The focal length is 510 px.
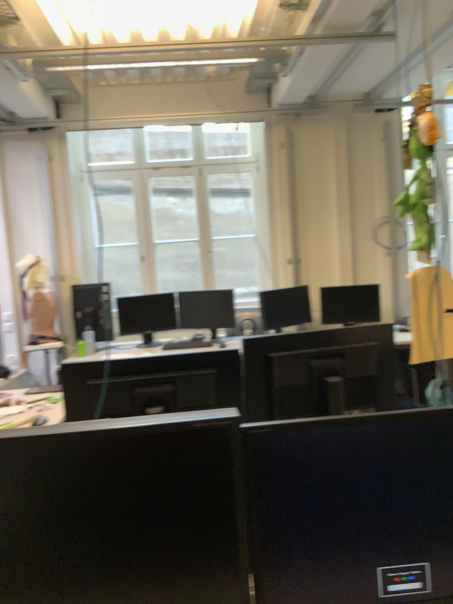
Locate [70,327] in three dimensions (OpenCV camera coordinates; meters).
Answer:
(-1.44, 0.25, 4.66)

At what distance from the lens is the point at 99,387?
154 centimetres

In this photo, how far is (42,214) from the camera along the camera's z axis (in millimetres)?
4762

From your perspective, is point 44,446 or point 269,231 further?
point 269,231

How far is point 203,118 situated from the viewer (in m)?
4.67

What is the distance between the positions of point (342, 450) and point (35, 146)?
4561 millimetres

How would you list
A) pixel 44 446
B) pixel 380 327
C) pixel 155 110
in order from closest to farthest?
pixel 44 446, pixel 380 327, pixel 155 110

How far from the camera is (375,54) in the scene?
3.68m

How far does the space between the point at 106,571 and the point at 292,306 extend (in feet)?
12.5

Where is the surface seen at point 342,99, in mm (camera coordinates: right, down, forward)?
(1097, -1925, 4863)

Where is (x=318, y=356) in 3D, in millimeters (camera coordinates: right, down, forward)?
(298, 184, 1665)

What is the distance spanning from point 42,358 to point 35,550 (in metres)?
3.84

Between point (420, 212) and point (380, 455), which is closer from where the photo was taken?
point (380, 455)

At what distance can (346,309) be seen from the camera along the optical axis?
15.5 ft

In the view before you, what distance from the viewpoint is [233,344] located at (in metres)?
1.63

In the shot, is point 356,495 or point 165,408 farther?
point 165,408

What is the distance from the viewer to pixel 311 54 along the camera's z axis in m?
3.43

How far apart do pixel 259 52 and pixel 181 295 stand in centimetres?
228

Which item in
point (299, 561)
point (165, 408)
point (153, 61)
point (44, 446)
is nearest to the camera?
point (44, 446)

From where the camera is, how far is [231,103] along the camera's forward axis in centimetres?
466

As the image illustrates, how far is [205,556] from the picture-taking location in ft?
2.84

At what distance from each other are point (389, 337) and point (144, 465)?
111cm

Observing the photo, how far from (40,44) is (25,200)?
1.82 meters
